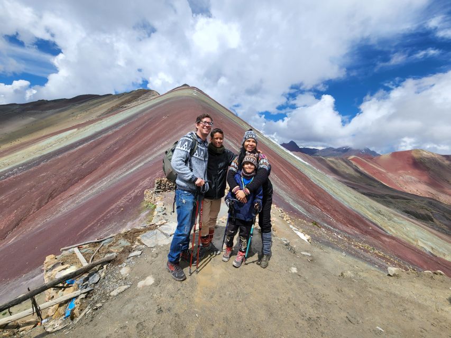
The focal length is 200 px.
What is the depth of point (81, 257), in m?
3.87
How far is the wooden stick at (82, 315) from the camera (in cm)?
271.5
